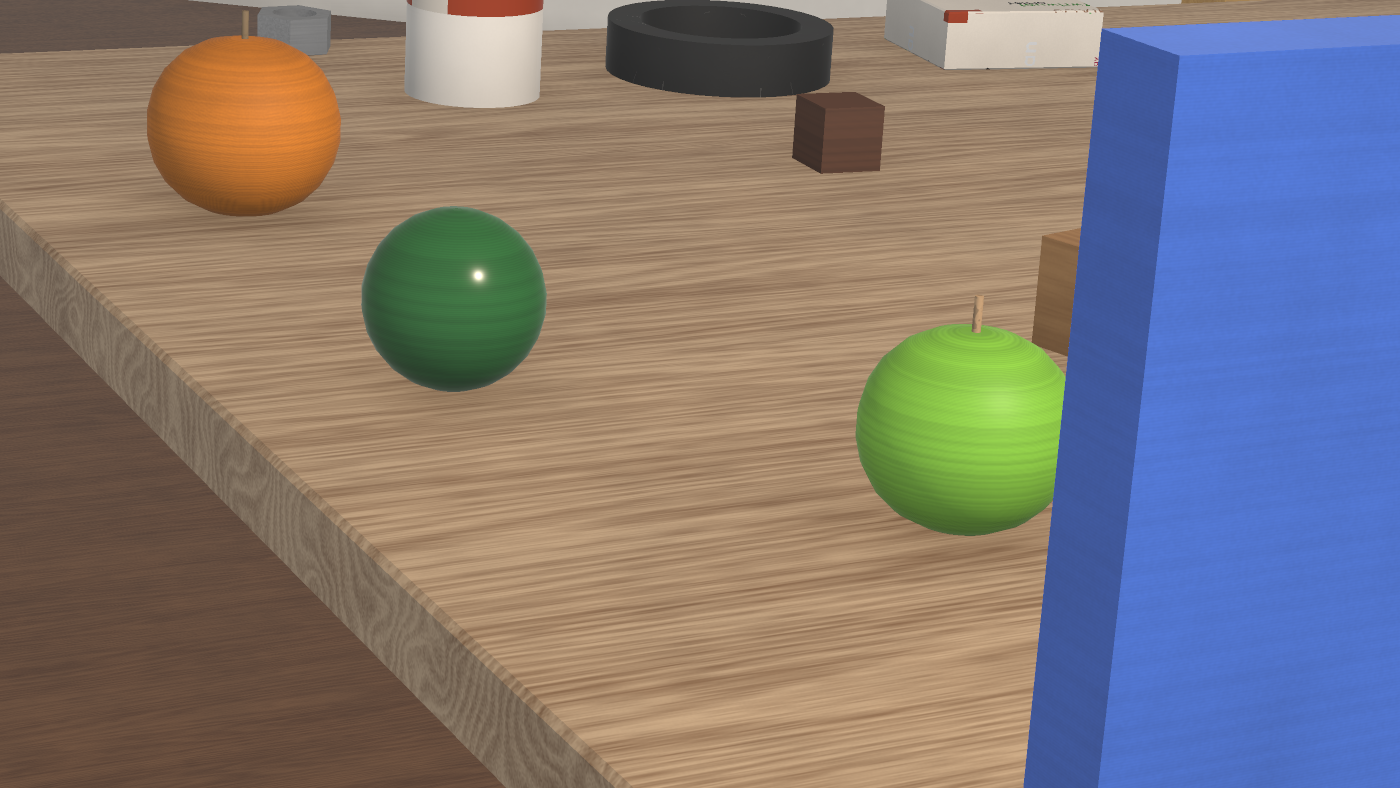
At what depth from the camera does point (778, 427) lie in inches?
35.36

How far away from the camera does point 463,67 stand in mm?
1278

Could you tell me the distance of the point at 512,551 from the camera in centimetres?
78.7

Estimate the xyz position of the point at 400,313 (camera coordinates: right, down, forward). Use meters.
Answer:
(-0.089, -0.024, 0.883)

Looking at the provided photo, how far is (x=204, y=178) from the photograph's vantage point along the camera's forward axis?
41.81 inches

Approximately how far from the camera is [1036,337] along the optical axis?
99.5 centimetres

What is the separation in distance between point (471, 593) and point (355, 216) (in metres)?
0.370

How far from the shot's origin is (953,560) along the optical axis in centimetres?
80.1

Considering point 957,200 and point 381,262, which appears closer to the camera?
point 381,262

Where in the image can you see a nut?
(297, 27)

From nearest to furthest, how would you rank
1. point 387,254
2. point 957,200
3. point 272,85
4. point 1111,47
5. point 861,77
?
1. point 1111,47
2. point 387,254
3. point 272,85
4. point 957,200
5. point 861,77

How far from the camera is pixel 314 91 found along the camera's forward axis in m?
1.070

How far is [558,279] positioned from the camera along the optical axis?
1.037 metres

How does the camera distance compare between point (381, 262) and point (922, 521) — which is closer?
point (922, 521)

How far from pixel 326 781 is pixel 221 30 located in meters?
2.629

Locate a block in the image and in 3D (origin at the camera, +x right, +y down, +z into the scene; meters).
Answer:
(838, 132), at (0.056, -0.107, 1.205)

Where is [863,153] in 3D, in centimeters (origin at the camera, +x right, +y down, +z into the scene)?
(6.7, -9.9, 121.3)

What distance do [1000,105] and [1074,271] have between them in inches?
15.21

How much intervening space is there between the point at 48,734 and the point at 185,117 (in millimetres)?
1177
